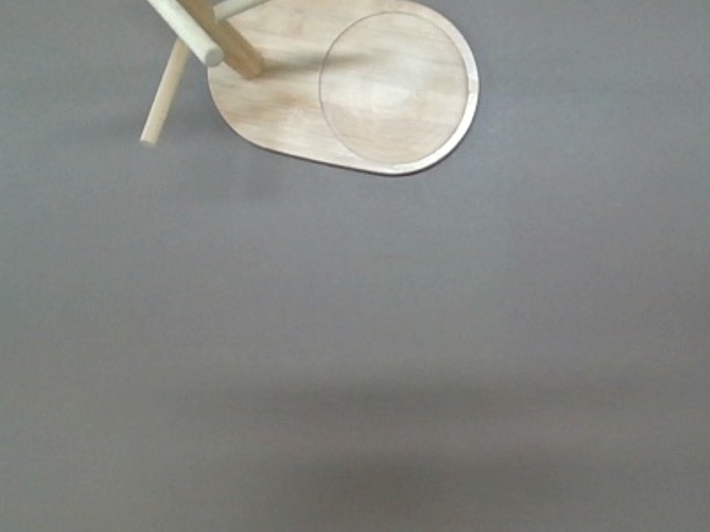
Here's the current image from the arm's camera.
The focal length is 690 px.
The camera sees point (478, 339) at a depth of 56.0cm.
From where the picture was taken, point (388, 296) is about 56.8cm away.
Point (478, 339) lies at a distance from point (569, 511) of about 17.0cm.
Point (399, 169) has a depth from the camera of 55.6cm.
The straight-line distance between point (388, 296) and point (443, 490) is 17.3cm.
Between point (277, 416) and point (698, 339), the distance is 36.0cm.
The camera is separated from point (277, 416) by 58.4cm.
